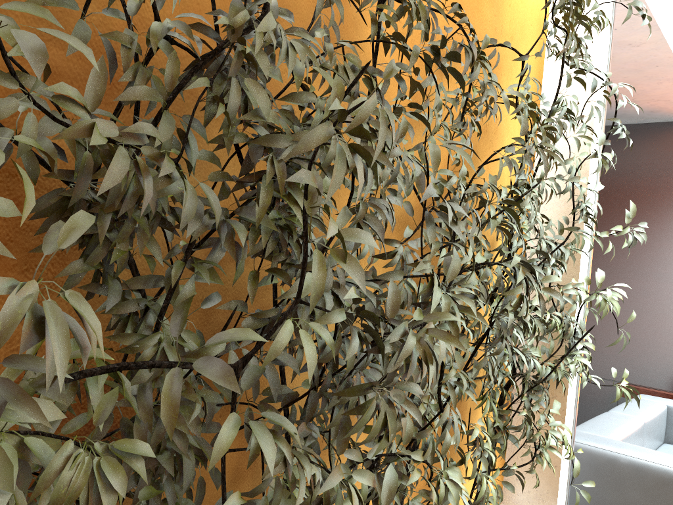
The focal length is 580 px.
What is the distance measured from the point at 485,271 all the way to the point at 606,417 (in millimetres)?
2630

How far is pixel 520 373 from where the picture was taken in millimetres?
2237

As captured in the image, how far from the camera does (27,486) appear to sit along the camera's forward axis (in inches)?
27.7

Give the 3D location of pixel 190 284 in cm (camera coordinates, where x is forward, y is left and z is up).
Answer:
(96, 24, -5)

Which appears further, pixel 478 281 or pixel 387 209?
pixel 478 281

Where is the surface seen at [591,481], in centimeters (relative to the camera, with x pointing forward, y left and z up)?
(228, -100, -90)

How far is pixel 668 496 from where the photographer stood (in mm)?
2676

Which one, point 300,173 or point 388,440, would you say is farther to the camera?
point 388,440

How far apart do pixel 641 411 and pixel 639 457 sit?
1169mm

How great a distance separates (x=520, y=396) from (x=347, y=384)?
1237 mm

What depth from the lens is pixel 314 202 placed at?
0.82 metres

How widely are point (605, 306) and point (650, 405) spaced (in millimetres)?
2107

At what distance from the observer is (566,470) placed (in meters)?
2.63

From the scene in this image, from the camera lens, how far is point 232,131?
1013 mm

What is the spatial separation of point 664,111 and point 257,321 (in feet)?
16.6

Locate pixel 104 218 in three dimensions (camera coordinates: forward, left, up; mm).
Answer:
(875, 349, 51)

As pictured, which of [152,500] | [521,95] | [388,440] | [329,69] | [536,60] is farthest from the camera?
[536,60]

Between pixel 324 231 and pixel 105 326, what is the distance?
1.51 ft

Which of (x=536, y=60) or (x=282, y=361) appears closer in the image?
(x=282, y=361)

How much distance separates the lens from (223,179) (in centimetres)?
98

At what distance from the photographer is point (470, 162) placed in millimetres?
1020

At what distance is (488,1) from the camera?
2259 millimetres

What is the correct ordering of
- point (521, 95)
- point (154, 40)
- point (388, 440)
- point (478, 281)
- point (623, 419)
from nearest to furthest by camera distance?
point (154, 40) → point (388, 440) → point (478, 281) → point (521, 95) → point (623, 419)
